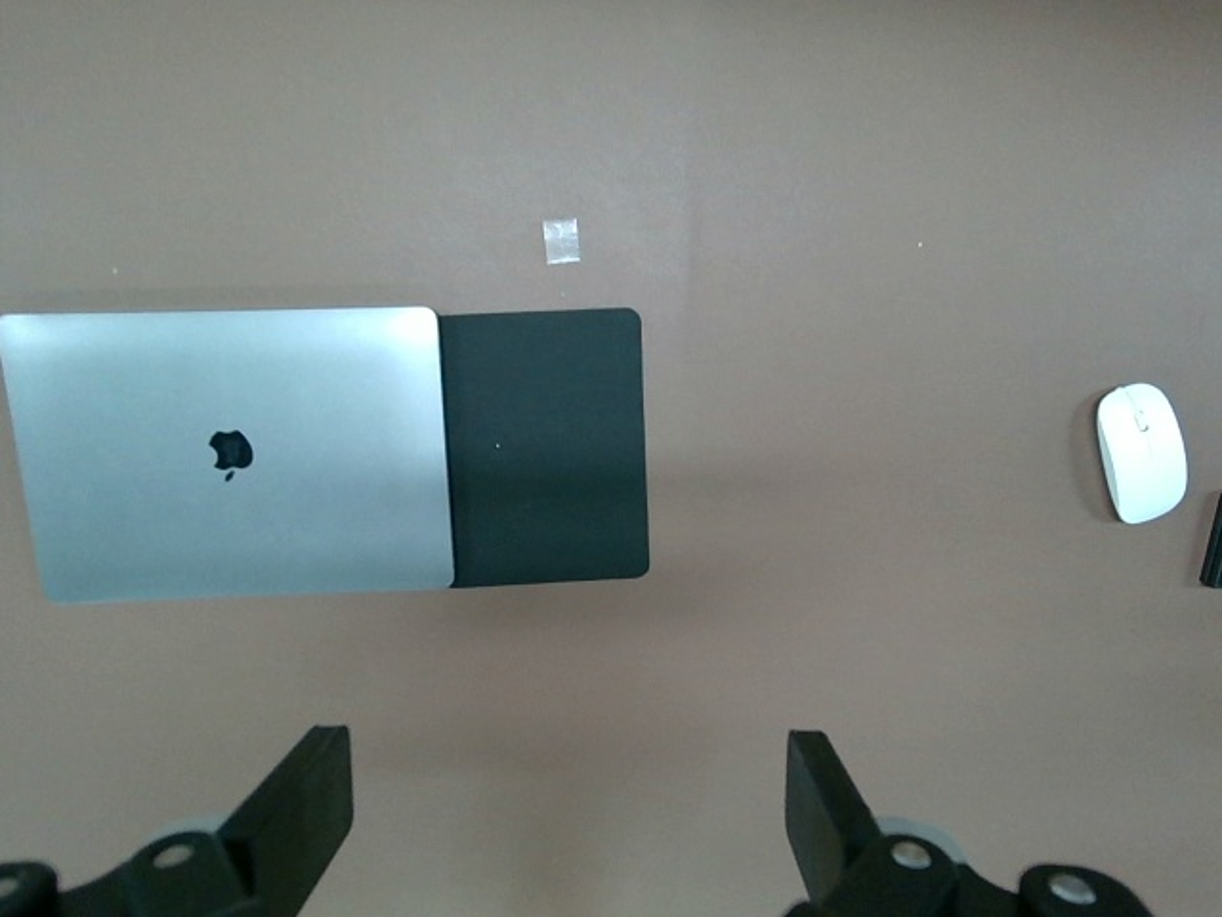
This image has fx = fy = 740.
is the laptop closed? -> yes, it's closed
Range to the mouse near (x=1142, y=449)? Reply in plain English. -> About 22.5 inches from the camera.
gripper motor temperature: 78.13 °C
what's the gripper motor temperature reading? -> 78.13 °c
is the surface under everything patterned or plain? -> plain
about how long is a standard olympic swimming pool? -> an olympic swimming pool is 50 metres long.
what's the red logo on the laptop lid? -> the logo on the lid is an apple, but it's black, not red.
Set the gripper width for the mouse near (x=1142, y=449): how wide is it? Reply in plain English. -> Around 2.5 inches, I'd say.
